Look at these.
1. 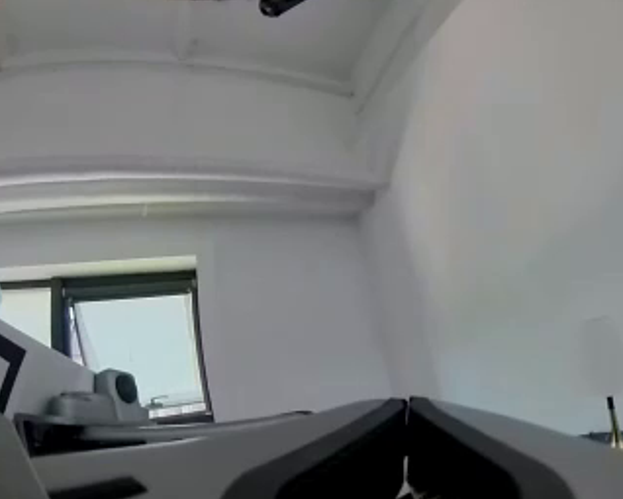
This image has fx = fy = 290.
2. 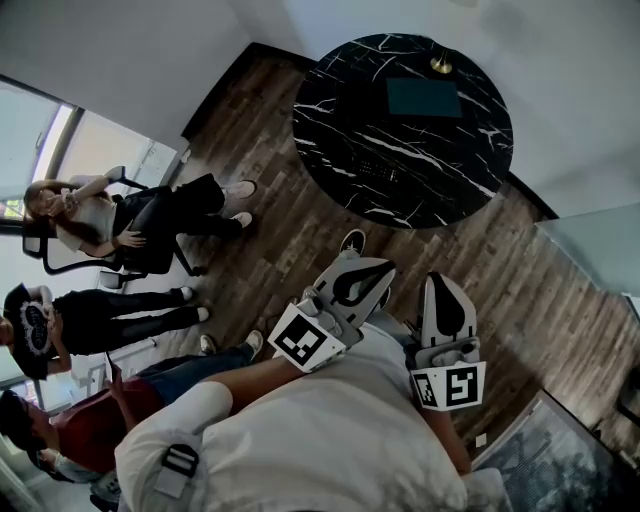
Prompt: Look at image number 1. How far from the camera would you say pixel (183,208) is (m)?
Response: 1.68

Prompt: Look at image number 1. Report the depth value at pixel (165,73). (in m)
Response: 1.98

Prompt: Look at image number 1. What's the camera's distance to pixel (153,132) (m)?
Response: 1.82

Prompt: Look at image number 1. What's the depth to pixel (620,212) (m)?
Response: 0.51

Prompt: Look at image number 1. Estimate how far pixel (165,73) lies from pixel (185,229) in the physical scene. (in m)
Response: 1.17

